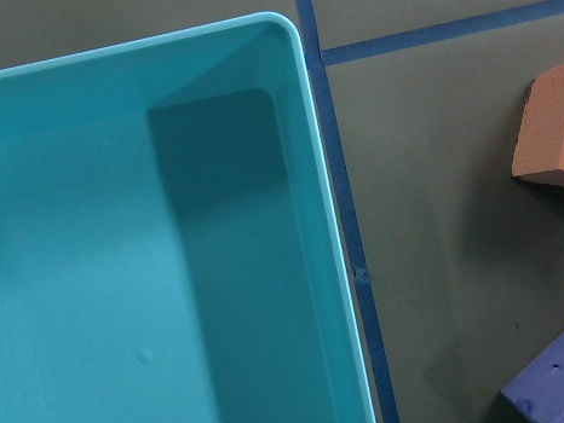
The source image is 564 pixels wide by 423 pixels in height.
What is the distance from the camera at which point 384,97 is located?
0.346m

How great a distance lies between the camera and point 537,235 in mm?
349

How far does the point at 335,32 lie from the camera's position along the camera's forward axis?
13.57 inches

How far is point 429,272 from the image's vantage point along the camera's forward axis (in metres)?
0.347

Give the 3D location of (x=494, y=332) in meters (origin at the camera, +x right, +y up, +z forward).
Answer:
(0.130, -0.075, 0.349)

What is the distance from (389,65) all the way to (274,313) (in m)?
0.165

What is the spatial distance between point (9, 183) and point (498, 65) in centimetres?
30.4

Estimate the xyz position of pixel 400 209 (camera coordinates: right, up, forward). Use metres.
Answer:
(0.071, 0.001, 0.346)

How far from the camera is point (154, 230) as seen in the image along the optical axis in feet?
1.116

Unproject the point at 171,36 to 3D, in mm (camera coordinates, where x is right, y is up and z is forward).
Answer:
(-48, 75, 243)

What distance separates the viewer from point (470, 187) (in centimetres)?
34.8

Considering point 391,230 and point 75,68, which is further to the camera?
point 391,230

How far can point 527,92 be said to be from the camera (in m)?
0.348

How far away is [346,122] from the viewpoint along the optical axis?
345 millimetres

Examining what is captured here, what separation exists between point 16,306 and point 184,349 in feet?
0.354

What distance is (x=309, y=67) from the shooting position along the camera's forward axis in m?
0.345

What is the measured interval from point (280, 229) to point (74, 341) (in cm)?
14.5

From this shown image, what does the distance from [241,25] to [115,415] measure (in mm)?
244

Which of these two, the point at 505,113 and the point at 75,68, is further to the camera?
the point at 505,113

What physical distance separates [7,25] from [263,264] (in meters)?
0.213
